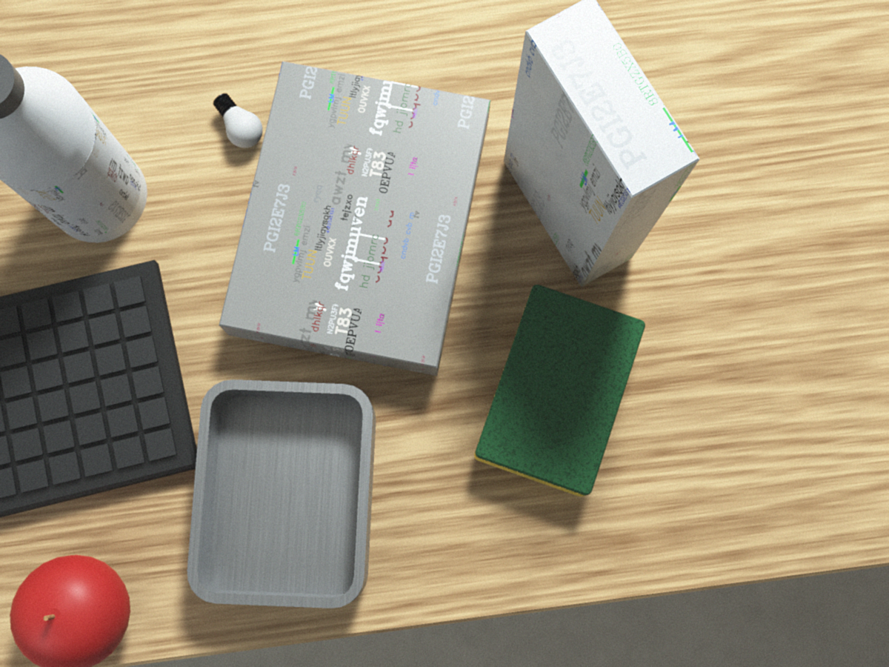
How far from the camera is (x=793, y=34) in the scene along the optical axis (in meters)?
0.699

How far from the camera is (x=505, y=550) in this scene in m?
0.637

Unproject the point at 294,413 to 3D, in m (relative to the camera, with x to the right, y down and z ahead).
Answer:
(-0.091, 0.049, 0.648)

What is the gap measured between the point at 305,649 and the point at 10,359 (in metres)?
0.824

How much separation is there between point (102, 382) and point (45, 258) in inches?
3.70

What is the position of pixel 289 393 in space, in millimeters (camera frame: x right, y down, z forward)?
(-91, 35, 627)

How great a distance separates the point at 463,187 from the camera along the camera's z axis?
25.36 inches

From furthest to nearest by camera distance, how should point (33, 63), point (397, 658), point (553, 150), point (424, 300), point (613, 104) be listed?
1. point (397, 658)
2. point (33, 63)
3. point (424, 300)
4. point (553, 150)
5. point (613, 104)

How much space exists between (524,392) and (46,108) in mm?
300

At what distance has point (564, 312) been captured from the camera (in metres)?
0.636

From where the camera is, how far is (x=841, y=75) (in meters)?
0.694

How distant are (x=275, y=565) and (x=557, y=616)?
31.92 inches

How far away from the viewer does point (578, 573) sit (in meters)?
0.635

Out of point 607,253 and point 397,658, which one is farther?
point 397,658

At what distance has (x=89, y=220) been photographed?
630 millimetres

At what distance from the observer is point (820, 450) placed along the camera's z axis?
64.9 centimetres

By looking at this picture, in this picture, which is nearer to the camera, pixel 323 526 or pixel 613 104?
pixel 613 104
